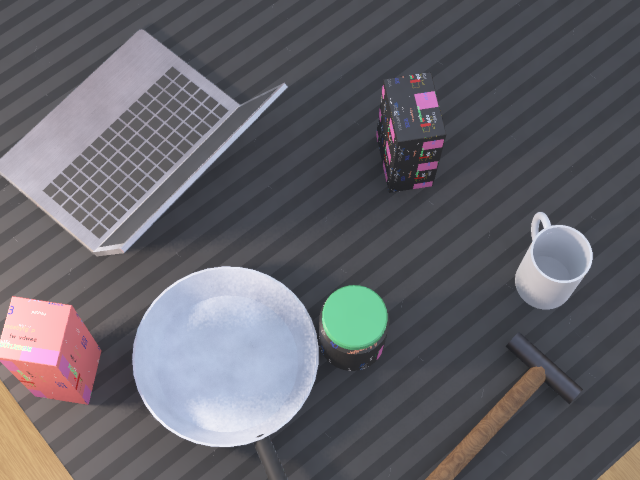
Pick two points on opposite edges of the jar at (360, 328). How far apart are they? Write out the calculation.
True size ≈ 8.6 cm
Edge pixels: (319, 328), (387, 328)
Size in pixels = 387 - 319 = 68 px
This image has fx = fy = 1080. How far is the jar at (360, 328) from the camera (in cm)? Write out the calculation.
Distance from the camera = focal length · true size / size in pixels = 1080 · 8.6 / 68 = 136.6 cm
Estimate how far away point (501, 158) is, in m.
1.546
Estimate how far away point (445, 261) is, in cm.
148.7
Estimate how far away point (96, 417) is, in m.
1.402
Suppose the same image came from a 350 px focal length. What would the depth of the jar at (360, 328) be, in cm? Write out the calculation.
Distance from the camera = focal length · true size / size in pixels = 350 · 8.6 / 68 = 44.3 cm
